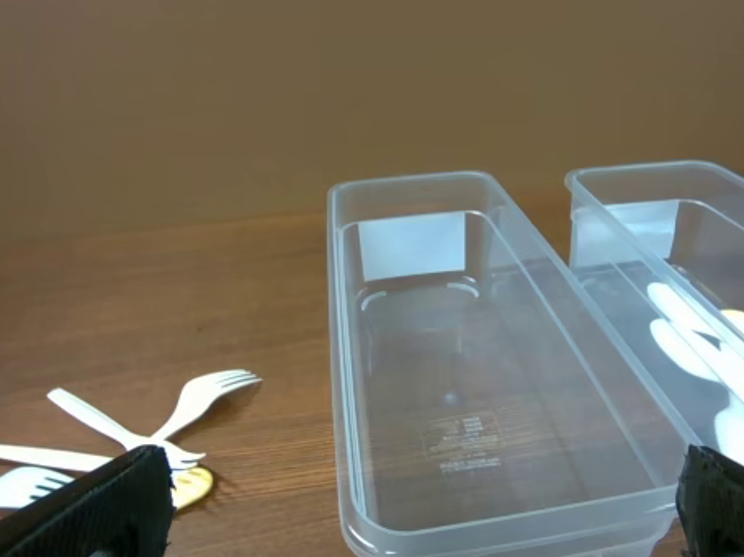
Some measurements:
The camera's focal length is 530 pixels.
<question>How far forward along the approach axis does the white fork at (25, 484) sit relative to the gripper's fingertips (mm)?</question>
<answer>About 140 mm, forward only.</answer>
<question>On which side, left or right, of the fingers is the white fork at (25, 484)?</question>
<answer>Left.</answer>
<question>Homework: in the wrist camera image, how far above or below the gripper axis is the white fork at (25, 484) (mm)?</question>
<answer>Approximately 154 mm down.</answer>
